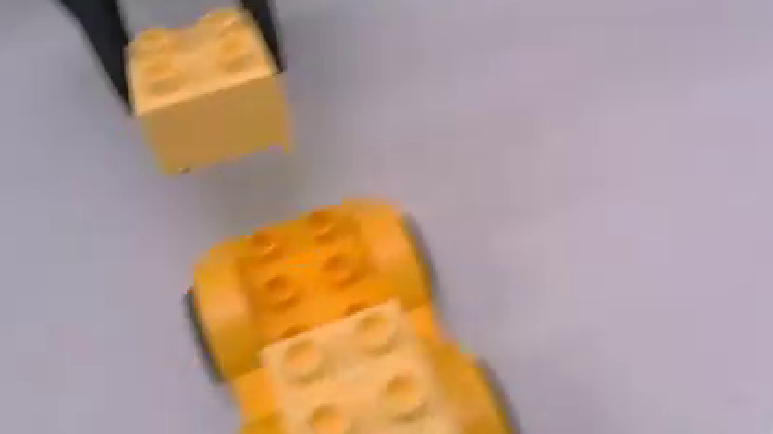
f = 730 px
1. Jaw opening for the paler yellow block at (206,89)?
Best guess: 0.032 metres.
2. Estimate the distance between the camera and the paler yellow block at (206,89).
It's about 0.158 metres away.
